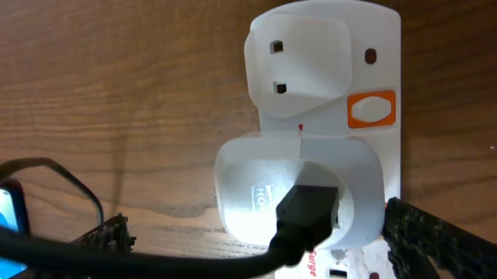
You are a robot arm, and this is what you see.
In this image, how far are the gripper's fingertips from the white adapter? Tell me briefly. Looks like 8.3 centimeters.
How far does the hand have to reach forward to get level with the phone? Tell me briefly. About 12.3 centimeters, forward only.
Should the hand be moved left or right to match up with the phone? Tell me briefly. Left!
